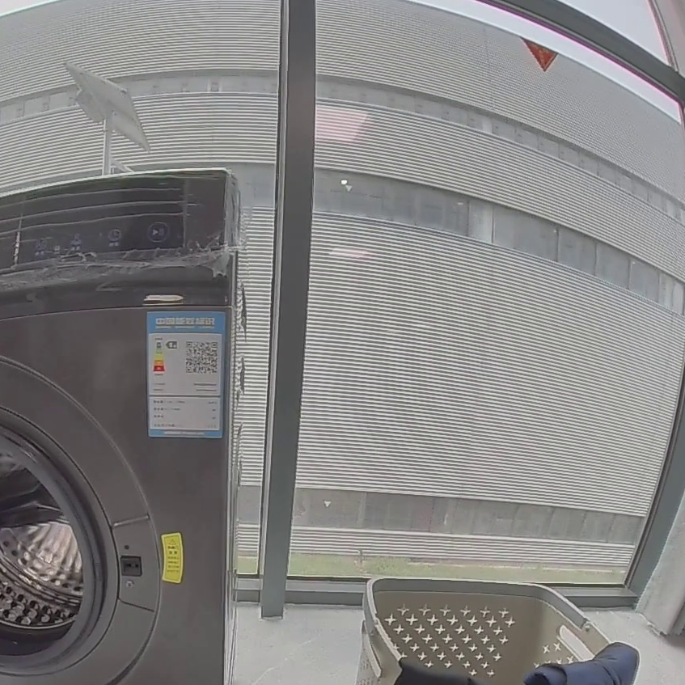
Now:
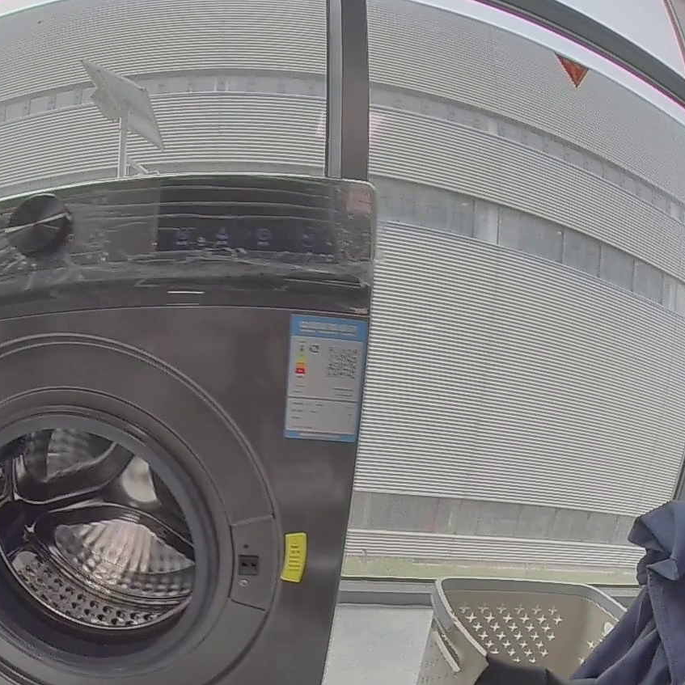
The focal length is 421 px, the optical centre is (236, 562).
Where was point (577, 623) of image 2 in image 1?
[531, 626]
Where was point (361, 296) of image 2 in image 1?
[220, 287]
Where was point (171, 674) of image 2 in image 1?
[77, 673]
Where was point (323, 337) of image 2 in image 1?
[180, 332]
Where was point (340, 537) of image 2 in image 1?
[223, 537]
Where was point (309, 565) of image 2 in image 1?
[187, 566]
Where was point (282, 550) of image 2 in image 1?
[161, 551]
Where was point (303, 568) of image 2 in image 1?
[182, 569]
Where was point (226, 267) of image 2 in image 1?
[81, 272]
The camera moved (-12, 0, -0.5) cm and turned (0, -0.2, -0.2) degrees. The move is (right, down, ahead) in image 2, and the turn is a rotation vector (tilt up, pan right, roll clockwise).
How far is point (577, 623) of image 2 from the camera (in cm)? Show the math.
Same point in image 1: (531, 626)
Lens distortion: too large to triangulate
Estimated depth ≈ 68.2 cm
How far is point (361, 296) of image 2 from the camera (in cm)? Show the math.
Same point in image 1: (220, 287)
Lens distortion: too large to triangulate
Estimated depth ≈ 31.7 cm
